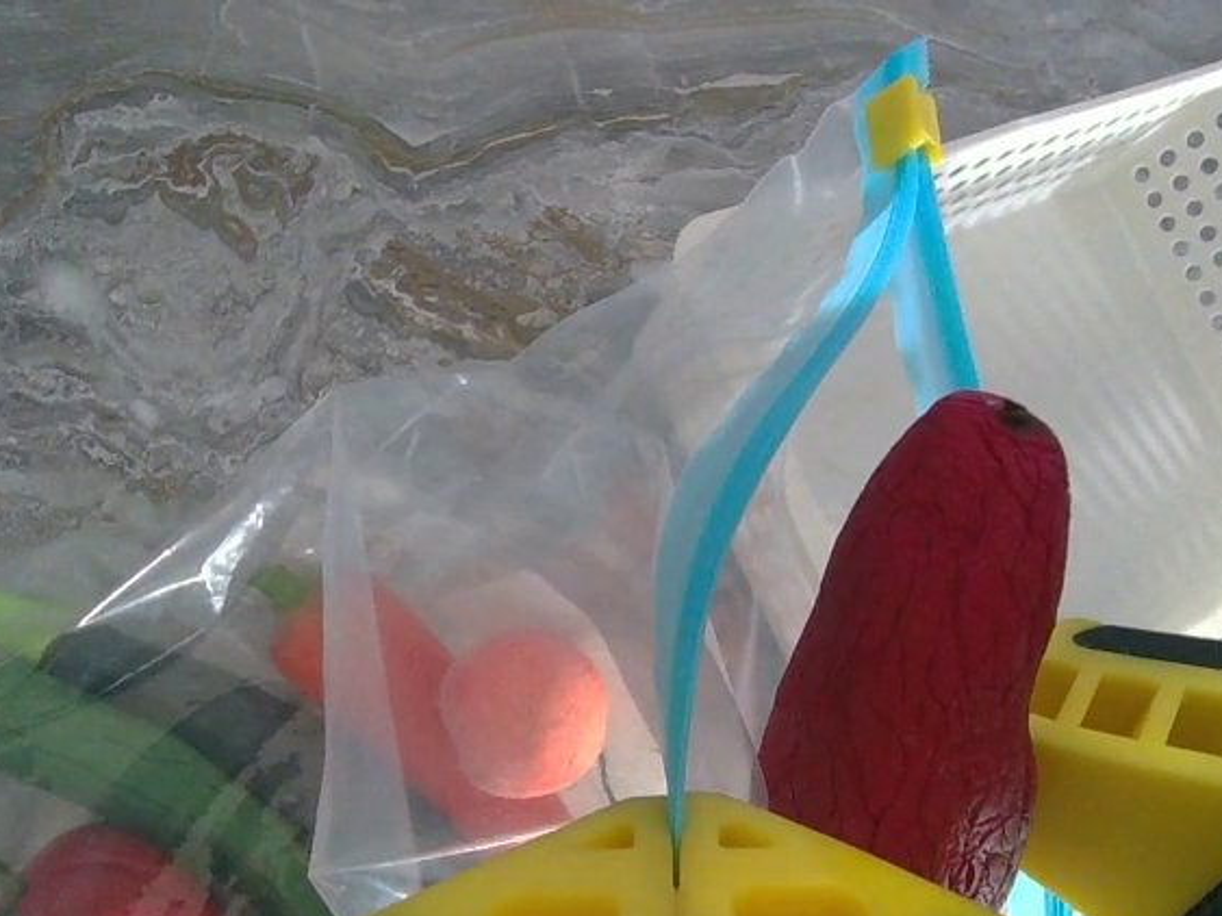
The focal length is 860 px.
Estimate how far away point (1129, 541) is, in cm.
42.0
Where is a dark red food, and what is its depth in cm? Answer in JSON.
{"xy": [919, 630], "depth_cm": 9.9}
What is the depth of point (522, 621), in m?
0.273
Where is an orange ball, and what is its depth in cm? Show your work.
Location: (522, 713)
Edges: (497, 634), (560, 789)
Apparent span = √((560 - 497)² + (789 - 634)²) = 167 px
True span ≈ 4.9 cm
Depth = focal length × true span / apparent span = 860 × 4.9 / 167 = 25.2 cm
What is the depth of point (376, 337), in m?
0.313
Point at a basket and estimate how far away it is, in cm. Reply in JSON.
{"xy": [1168, 285], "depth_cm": 46.4}
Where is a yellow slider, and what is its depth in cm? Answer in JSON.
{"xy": [901, 129], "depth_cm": 12.2}
